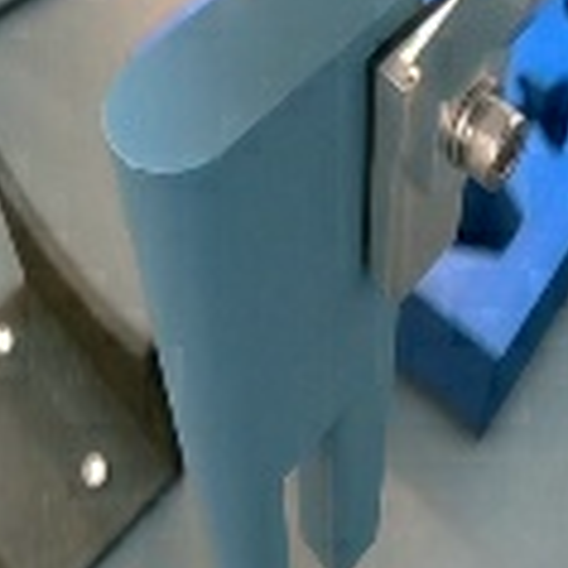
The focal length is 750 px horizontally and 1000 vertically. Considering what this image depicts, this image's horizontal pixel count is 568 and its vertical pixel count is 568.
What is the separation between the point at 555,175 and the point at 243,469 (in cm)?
24.9

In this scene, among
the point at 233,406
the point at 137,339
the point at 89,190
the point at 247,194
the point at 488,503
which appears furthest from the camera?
the point at 89,190

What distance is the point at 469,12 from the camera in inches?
4.31

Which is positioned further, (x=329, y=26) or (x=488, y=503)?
(x=488, y=503)

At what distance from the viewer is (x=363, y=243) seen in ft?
0.457

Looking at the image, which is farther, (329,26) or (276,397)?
(276,397)

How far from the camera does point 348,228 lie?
0.439 feet

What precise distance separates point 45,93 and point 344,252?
376mm

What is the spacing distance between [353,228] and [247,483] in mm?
50

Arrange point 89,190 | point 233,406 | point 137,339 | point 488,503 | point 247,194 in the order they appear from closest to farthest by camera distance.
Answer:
point 247,194
point 233,406
point 137,339
point 488,503
point 89,190

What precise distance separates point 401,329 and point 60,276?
0.152 m

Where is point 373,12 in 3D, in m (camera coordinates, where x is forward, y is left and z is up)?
(0.113, -0.013, 0.030)

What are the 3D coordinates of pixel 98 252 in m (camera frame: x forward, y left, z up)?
(0.405, 0.098, 0.012)

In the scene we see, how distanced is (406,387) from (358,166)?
0.240 meters

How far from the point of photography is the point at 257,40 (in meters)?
0.112

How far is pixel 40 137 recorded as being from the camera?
450 mm

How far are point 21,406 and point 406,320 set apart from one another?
0.179m

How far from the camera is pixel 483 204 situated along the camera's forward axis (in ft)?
1.184

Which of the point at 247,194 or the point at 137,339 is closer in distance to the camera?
the point at 247,194

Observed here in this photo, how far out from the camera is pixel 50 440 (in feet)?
1.117

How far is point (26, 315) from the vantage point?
1.233 ft

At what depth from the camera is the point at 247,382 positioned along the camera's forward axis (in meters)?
0.139

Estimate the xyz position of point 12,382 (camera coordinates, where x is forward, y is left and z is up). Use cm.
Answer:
(35.6, 12.7, -3.5)
